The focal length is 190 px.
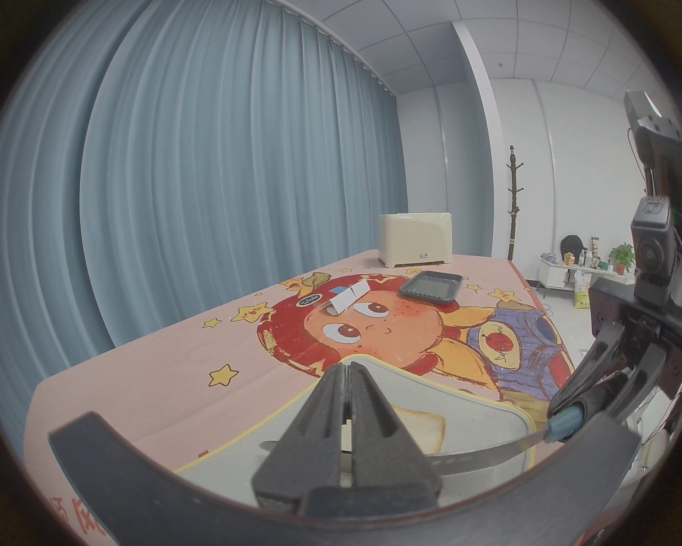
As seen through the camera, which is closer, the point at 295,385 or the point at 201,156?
the point at 295,385

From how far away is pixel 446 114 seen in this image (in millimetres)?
1848

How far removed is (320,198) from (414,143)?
2.054 metres

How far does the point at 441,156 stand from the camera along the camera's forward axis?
6.934ft

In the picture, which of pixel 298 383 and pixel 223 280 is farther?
pixel 223 280

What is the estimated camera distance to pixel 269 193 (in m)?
0.980

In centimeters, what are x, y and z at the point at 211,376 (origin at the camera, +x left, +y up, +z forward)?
(15.3, -12.3, 17.4)

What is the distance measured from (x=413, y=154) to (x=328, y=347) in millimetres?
2963

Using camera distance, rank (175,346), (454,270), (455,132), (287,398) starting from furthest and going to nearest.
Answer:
(455,132), (454,270), (175,346), (287,398)

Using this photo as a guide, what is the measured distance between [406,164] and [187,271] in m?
2.881

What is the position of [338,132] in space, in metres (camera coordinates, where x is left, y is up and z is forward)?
(0.017, 1.160, 1.311)

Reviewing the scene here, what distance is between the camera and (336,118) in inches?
50.16

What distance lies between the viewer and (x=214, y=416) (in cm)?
12.4

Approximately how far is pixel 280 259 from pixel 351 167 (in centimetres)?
103.8

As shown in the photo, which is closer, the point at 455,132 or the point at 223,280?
the point at 223,280

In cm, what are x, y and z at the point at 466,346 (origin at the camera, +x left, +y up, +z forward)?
(-15.7, -9.2, 19.3)

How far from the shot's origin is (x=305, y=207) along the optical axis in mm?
1189

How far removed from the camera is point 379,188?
6.289 feet

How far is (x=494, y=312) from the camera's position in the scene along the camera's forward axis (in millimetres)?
249

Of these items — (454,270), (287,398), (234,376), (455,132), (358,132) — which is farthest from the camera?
(455,132)

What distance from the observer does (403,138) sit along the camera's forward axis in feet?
7.533

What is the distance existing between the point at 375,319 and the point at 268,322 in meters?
0.177

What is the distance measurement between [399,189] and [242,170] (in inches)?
82.74
